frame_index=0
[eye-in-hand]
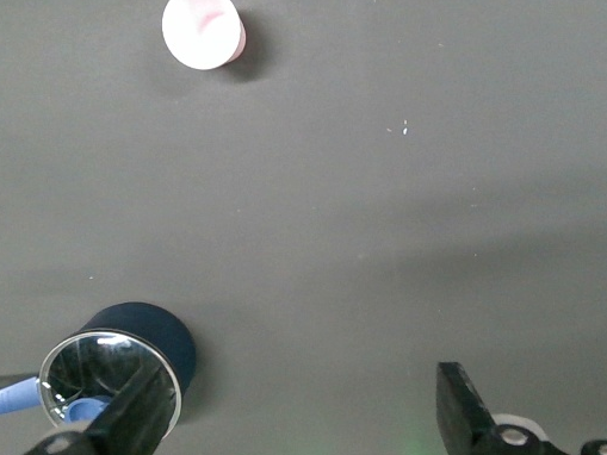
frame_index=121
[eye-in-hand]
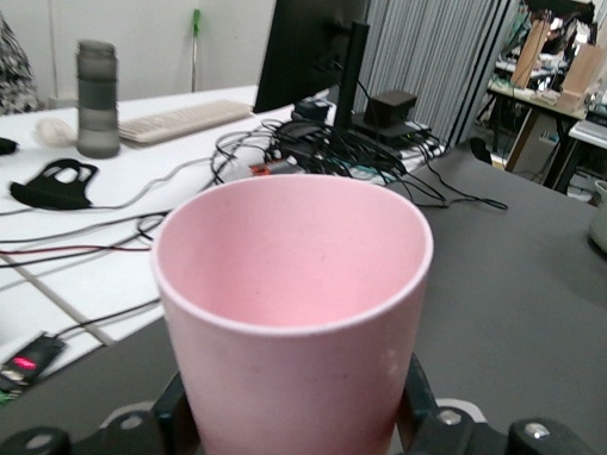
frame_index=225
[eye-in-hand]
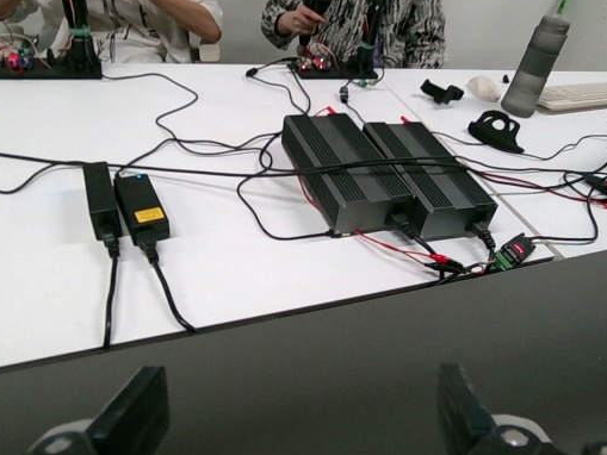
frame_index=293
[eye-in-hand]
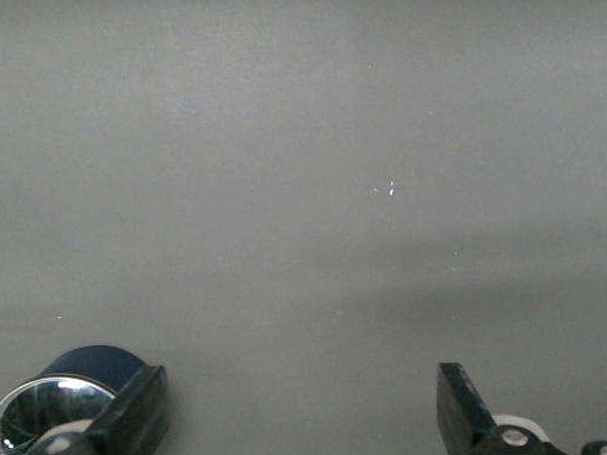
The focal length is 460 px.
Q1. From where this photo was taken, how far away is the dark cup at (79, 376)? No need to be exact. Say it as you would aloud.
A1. Five hundred forty-two millimetres.

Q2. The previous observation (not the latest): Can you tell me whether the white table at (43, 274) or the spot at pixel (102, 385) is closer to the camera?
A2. The spot at pixel (102, 385).

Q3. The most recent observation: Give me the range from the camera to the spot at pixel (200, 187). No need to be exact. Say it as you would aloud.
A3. Five hundred sixty-two millimetres.

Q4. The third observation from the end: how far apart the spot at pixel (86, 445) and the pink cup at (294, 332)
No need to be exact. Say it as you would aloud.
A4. Sixty-eight millimetres.

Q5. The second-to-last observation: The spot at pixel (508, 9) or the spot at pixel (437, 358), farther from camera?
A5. The spot at pixel (508, 9).

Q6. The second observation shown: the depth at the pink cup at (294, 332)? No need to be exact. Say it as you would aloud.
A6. Eighty-six millimetres.

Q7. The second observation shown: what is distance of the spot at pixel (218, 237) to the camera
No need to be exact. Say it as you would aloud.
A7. One hundred forty-two millimetres.

